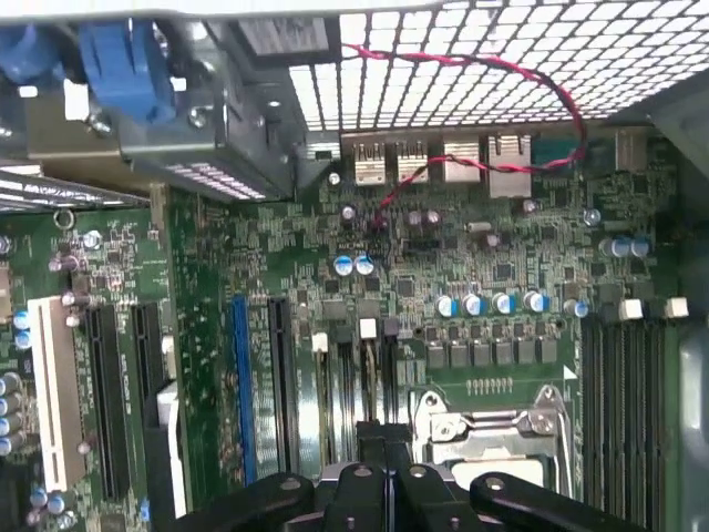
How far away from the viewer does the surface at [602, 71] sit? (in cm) About 11.4 centimetres.
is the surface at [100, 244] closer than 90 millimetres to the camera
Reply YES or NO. NO
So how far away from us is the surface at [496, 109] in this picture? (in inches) Close to 5.7 inches.
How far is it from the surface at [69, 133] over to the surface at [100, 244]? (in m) Around 0.123 metres, point to point.
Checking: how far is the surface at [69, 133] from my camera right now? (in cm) About 9.0 centimetres from the camera.
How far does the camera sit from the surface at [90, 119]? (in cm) That's 8.9 centimetres.
